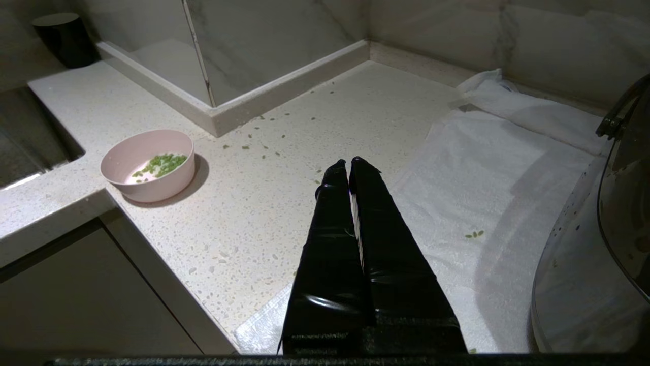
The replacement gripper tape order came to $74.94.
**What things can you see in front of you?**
I can see a bowl with small green pieces in it, a white cloth, a speckled countertop, a dark cup-like container and a shiny rounded object at the right edge.

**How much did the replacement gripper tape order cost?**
$74.94

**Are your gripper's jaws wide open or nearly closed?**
Nearly closed

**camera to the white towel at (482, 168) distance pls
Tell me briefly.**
Around 0.459 meters.

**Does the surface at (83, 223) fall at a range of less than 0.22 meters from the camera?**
No

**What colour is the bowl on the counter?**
The bowl is pink.

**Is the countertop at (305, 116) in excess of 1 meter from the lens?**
No

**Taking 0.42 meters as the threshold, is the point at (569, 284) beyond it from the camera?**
No

